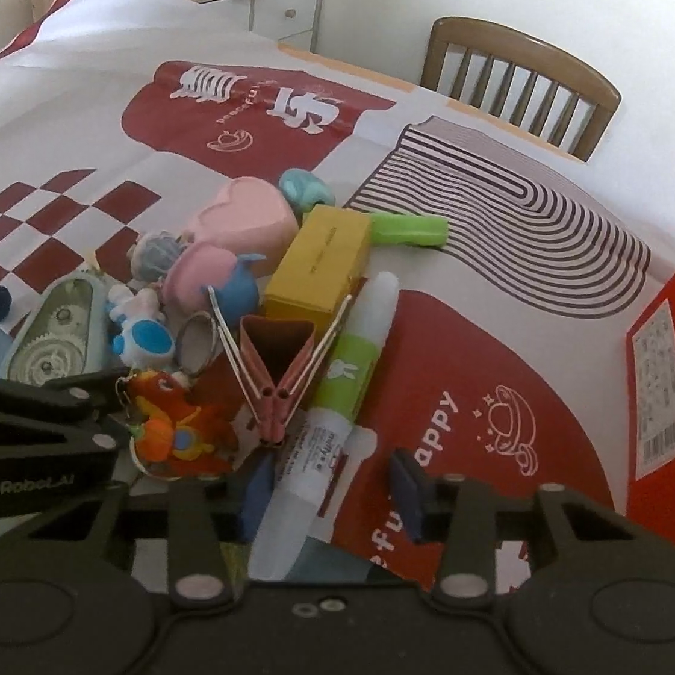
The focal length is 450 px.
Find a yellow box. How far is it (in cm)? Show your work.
Pixel: (321, 267)
Edges: (288, 249), (353, 286)
Apparent size = sqrt((353 - 288)**2 + (286 - 249)**2) = 75 px
Real size ~ 3.4 cm
Distance = focal length * real size / apparent size = 450 * 3.4 / 75 = 20.4 cm
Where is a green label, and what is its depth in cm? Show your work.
Pixel: (351, 364)
Edges: (327, 368), (368, 383)
Apparent size = sqrt((368 - 327)**2 + (383 - 368)**2) = 44 px
Real size ~ 1.8 cm
Distance = focal length * real size / apparent size = 450 * 1.8 / 44 = 18.4 cm
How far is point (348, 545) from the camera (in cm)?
14.7
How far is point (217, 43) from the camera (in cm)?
45.0
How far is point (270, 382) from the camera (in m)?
0.15
